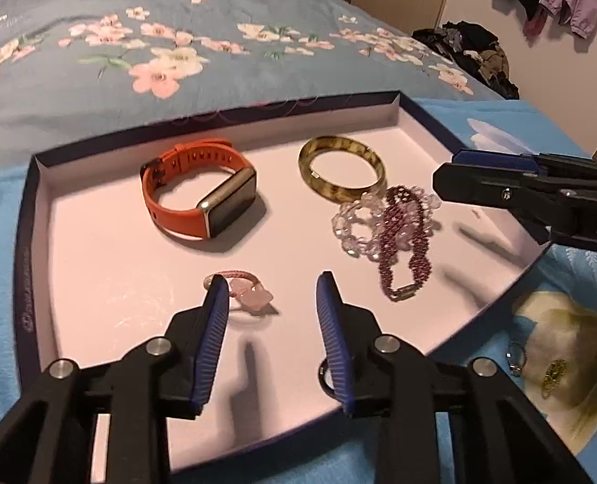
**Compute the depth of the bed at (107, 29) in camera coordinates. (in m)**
0.46

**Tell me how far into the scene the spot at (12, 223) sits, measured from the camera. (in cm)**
15

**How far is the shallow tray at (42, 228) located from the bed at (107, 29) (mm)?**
544

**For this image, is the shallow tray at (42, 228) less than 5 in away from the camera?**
no

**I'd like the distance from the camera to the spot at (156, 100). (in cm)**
35

